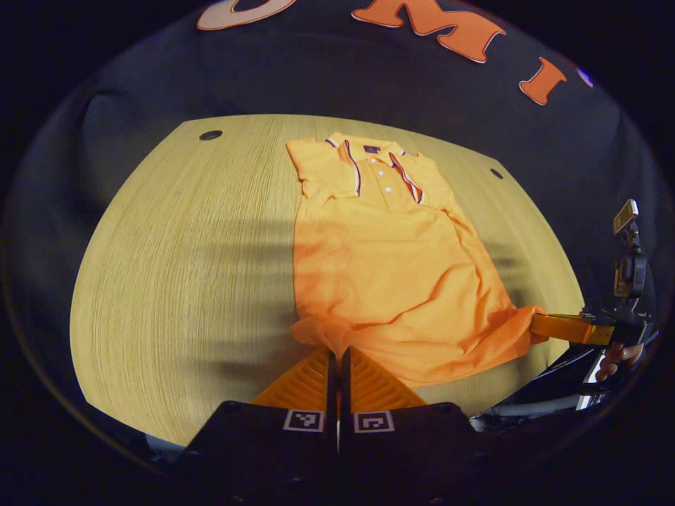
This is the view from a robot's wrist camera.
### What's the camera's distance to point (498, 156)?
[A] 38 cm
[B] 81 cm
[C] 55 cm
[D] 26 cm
C

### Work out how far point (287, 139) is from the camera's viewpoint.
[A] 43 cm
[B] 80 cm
A

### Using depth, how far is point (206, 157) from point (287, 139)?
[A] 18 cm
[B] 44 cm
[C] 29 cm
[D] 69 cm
A

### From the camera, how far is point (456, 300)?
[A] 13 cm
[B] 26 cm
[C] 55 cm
B

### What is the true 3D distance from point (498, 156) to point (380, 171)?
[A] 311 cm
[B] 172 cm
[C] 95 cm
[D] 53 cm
D

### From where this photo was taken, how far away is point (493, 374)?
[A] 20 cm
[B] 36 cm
A

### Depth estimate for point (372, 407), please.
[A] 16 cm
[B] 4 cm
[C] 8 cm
C

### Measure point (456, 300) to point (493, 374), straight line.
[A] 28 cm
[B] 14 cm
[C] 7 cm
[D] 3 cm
B

